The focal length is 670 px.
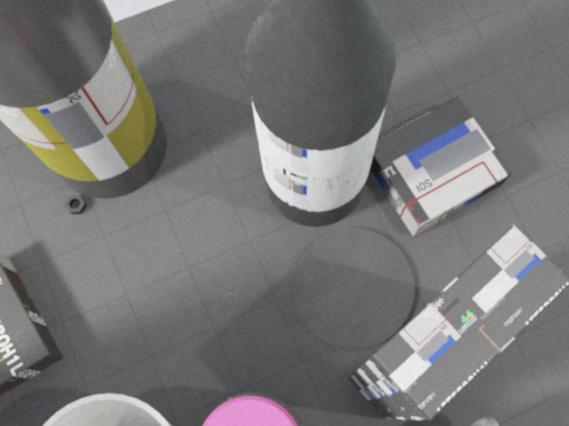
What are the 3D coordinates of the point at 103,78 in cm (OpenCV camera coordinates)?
(-10.0, -7.5, 38.3)

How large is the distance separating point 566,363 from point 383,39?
0.946 ft

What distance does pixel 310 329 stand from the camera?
0.479 meters

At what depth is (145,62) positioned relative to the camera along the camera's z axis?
1.805 feet

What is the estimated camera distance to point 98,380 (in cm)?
47.8

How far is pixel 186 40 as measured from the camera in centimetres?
55.5

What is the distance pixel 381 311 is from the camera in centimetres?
48.2

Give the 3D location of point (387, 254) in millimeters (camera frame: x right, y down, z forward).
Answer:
(76, 31, 494)

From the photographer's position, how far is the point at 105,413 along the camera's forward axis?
415mm

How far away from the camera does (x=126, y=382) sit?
477 mm

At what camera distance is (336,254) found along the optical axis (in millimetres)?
495

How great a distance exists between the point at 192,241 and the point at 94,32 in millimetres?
191

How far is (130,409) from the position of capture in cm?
40.9

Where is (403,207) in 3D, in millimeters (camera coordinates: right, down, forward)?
(87, -4, 485)
